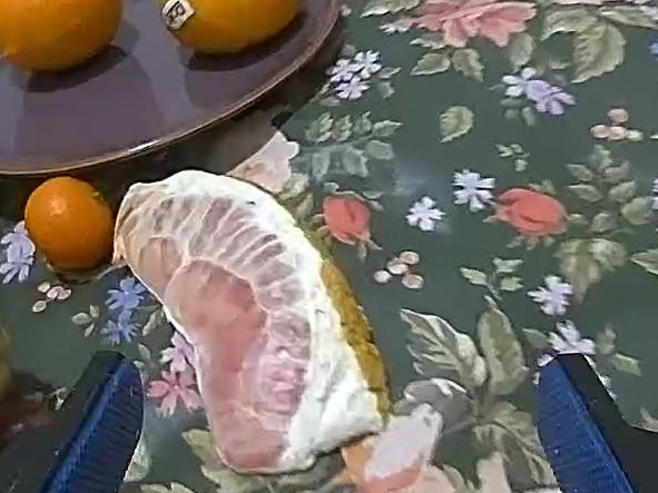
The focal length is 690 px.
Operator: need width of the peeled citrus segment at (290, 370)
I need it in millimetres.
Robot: 48
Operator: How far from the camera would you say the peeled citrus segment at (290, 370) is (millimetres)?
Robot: 178
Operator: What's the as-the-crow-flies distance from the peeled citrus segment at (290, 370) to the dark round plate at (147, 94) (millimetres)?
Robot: 162
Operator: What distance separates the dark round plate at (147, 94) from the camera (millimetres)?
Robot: 292
